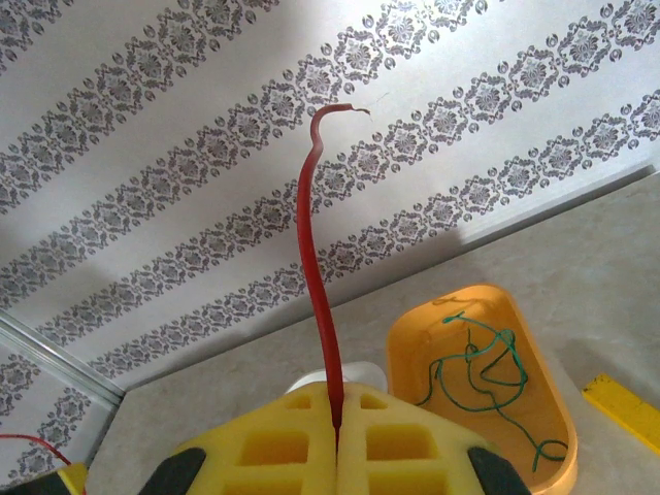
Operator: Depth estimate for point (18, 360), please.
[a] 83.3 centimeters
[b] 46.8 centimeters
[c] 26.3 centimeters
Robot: a
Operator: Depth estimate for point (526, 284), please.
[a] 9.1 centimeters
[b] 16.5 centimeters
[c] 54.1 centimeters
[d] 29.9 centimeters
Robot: c
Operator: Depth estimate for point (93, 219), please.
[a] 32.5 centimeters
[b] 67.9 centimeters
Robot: b
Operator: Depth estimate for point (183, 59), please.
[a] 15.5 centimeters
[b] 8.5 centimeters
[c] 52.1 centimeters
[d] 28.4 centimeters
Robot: c
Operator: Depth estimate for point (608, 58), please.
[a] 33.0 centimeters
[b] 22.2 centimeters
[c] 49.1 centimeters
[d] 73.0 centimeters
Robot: c
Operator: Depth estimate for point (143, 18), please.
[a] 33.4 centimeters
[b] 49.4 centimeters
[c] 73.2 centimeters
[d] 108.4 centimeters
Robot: b
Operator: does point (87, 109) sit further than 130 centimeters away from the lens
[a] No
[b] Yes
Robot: a
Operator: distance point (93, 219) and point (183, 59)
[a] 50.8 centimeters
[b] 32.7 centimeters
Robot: b
